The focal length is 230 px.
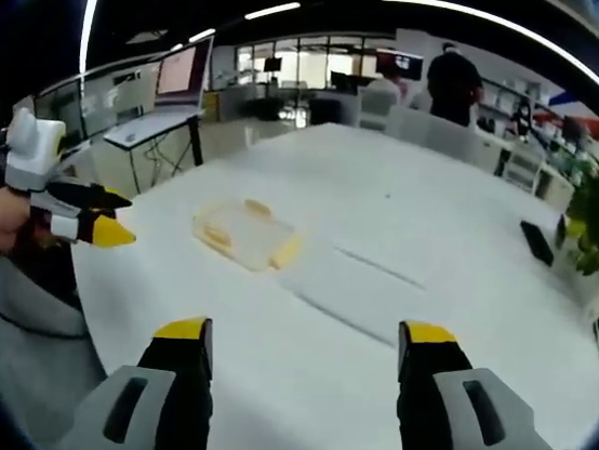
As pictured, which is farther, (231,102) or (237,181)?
(231,102)

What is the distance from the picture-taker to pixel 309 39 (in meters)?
4.45

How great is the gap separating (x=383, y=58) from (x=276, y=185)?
10.148 feet

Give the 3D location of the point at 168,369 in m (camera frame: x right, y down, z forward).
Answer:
(-0.048, 0.053, 0.061)

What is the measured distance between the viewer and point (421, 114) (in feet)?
2.81

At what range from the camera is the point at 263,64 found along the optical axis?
15.385 ft

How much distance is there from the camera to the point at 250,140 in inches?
136.15

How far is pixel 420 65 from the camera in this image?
86.52 inches

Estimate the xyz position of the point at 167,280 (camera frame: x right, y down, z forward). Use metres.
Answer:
(-0.188, 0.079, 0.280)

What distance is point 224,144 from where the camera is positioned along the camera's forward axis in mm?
3291

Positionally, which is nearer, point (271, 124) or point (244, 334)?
point (244, 334)

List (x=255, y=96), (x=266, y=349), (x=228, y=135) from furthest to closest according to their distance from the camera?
1. (x=255, y=96)
2. (x=228, y=135)
3. (x=266, y=349)

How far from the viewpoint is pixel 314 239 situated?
1.191 ft

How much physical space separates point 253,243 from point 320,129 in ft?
2.65

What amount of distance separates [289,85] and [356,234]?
5.98 m

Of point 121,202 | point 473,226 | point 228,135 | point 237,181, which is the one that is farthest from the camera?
point 228,135

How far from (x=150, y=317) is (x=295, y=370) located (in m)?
0.19

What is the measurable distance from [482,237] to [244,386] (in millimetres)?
497

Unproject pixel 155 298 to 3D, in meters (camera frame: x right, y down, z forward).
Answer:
(-0.194, 0.099, 0.254)

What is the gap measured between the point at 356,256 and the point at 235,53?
6.65m

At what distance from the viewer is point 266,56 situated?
4849 millimetres

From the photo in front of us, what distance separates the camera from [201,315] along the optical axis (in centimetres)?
24.4

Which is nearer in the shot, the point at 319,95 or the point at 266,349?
the point at 266,349
